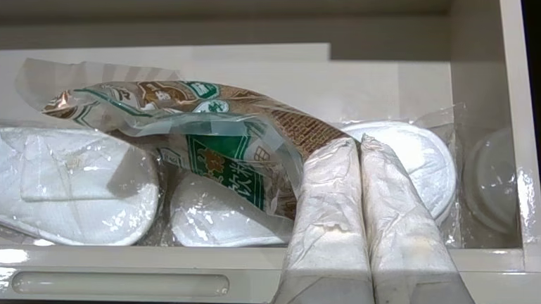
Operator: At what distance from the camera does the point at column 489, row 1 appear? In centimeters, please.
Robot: That's 33.3 centimeters.
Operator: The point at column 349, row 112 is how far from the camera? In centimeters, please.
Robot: 46.4 centimeters or so.
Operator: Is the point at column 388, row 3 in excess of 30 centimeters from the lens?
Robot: yes
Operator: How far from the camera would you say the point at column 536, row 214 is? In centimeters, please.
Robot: Roughly 27.6 centimeters from the viewpoint.
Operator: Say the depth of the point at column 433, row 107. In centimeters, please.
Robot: The point at column 433, row 107 sits about 45.0 centimeters away.
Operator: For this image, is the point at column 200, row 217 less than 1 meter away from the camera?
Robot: yes
